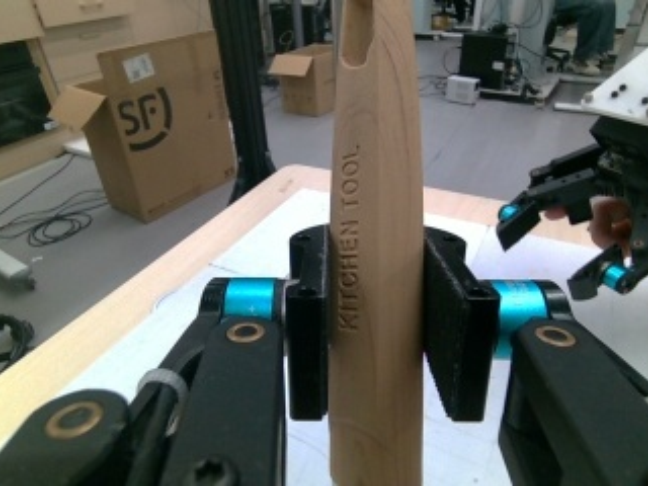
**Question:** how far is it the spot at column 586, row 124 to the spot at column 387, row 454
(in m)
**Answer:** 2.851 m.

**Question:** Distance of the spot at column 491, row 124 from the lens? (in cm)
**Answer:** 249.4 cm.

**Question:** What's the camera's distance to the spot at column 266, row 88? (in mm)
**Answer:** 3253 mm.

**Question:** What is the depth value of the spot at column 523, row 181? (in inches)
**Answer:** 74.2 in.

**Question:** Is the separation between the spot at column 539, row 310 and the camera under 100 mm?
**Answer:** Yep.

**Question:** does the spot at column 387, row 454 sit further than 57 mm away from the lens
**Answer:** Yep.

